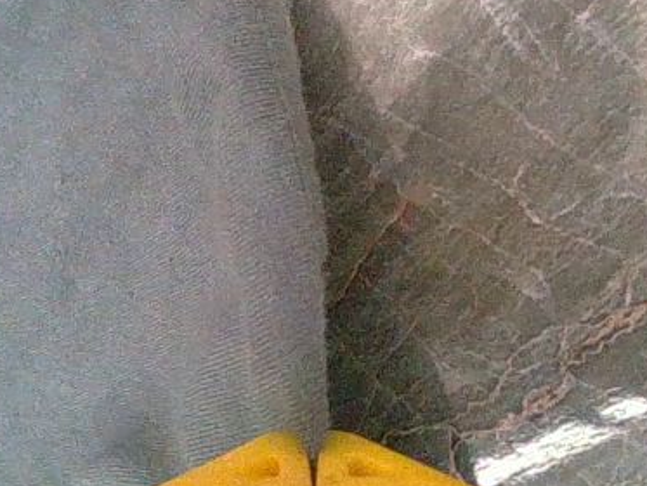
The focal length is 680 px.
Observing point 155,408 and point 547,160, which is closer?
point 547,160

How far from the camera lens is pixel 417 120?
0.359ft

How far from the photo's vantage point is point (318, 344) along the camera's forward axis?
0.373 ft

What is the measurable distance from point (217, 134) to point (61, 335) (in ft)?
0.184

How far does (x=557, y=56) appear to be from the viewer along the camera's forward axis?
0.101 meters

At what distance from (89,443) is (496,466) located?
82 mm

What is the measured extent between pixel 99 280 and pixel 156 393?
0.025 metres

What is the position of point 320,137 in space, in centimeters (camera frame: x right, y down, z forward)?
(-0.1, -1.8, 11.5)

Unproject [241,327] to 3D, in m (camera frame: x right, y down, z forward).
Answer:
(-0.014, 0.015, 0.120)

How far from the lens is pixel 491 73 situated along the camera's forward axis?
0.104 meters

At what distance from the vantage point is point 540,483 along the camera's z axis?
12.1 cm

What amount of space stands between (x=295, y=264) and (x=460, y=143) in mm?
33

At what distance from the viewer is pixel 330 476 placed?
7.8 centimetres

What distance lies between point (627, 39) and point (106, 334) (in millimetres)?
106

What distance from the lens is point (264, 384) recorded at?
0.115 metres

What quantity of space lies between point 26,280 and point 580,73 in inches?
4.33

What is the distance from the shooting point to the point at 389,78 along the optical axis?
109mm

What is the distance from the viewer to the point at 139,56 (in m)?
0.117

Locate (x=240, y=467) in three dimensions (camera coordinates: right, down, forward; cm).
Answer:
(-1.0, 2.6, 8.1)

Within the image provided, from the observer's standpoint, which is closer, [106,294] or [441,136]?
[441,136]

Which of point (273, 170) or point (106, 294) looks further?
point (106, 294)
